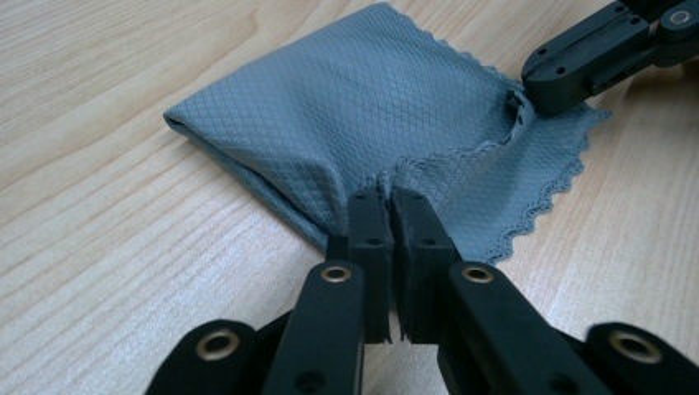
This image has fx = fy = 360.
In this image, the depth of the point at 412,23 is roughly 0.17 m.
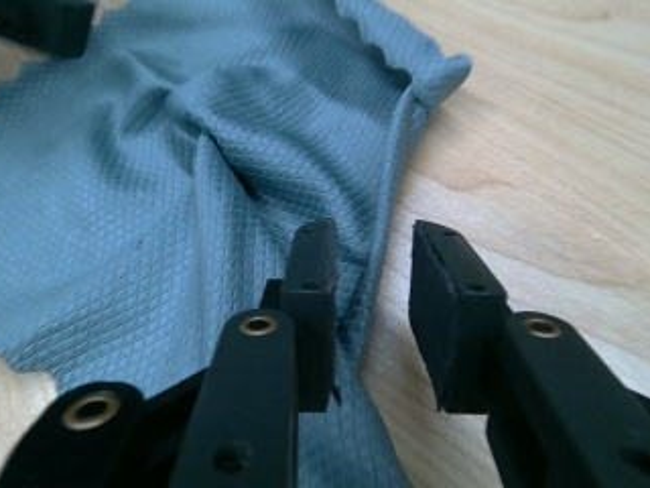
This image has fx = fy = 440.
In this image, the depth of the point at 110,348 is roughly 0.11 m.
